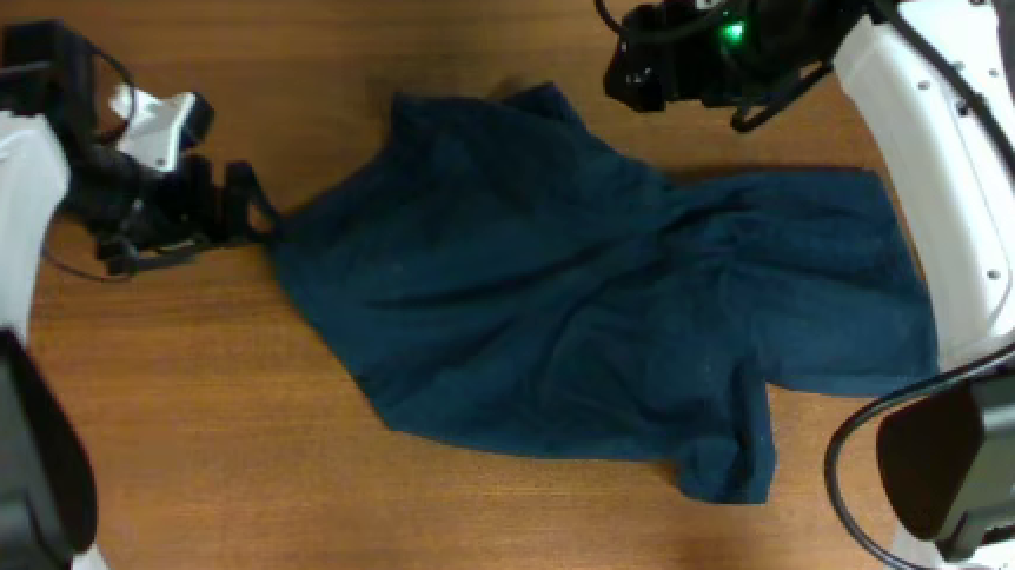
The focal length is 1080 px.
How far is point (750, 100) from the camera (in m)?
0.703
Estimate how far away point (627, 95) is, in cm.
72.4
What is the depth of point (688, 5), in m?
0.682
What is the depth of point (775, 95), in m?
0.706
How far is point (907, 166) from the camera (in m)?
0.515
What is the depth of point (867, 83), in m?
0.528
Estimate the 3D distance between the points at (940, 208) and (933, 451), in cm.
11.1
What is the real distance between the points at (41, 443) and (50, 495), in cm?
2.5
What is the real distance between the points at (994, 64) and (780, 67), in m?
0.155
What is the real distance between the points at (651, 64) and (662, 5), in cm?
3.7
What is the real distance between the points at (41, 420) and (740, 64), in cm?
44.2
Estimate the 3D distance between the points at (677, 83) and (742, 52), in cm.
4.4
